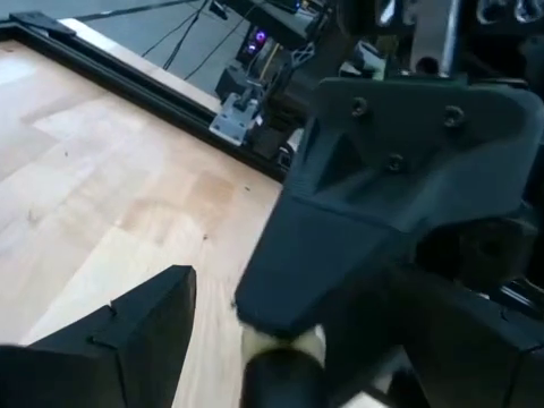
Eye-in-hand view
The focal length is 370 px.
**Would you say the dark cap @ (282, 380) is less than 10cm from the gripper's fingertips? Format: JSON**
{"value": true}

